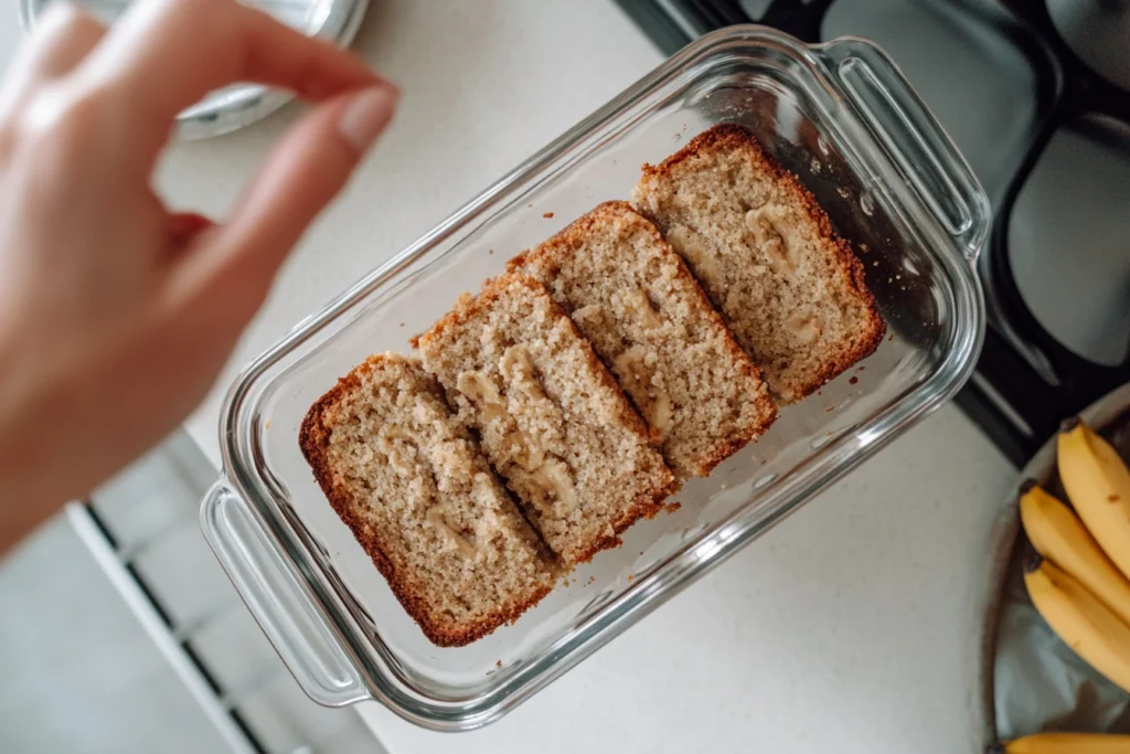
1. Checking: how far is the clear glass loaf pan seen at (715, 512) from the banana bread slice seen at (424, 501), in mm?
Approx. 96 millimetres
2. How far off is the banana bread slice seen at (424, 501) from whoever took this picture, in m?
Approx. 0.407 metres
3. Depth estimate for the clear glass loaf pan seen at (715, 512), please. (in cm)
Approx. 42.0 centimetres
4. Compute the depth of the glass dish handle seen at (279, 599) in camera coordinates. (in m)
Approx. 0.412 metres
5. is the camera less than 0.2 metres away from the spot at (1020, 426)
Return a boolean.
False
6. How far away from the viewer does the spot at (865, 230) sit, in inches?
Approx. 16.4 inches
